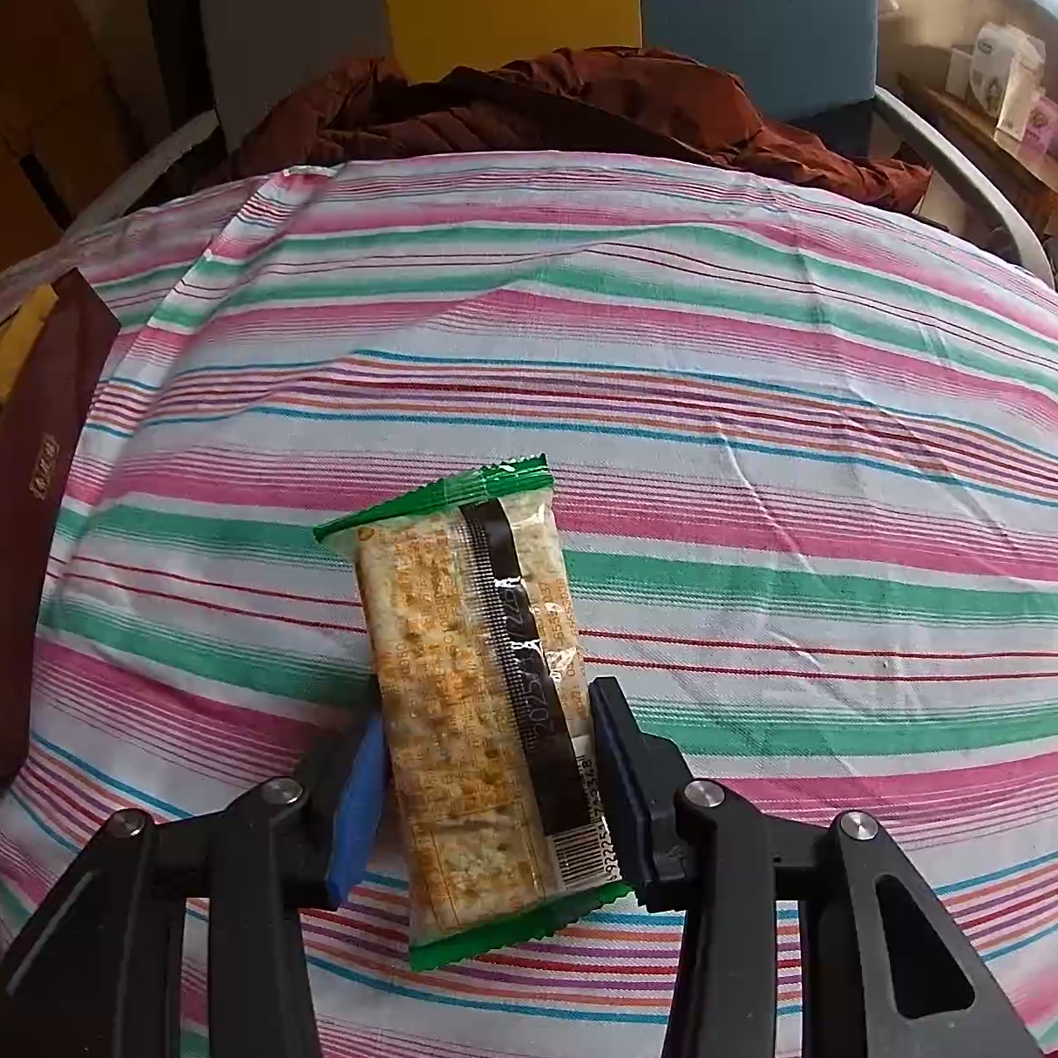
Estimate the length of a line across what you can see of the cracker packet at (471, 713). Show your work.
True size ≈ 4.1 cm
Edges: (387, 733), (586, 688)
Apparent size = √((586 − 387)² + (733 − 688)²) = 204 px
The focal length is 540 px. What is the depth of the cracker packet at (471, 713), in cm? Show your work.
Distance from the camera = focal length × true size ÷ apparent size = 540 × 4.1 ÷ 204 = 10.9 cm
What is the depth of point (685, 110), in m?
0.310
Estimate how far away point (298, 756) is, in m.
0.139
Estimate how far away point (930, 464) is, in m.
0.158
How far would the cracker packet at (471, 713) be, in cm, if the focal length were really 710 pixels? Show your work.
Distance from the camera = focal length × true size ÷ apparent size = 710 × 4.1 ÷ 204 = 14.3 cm
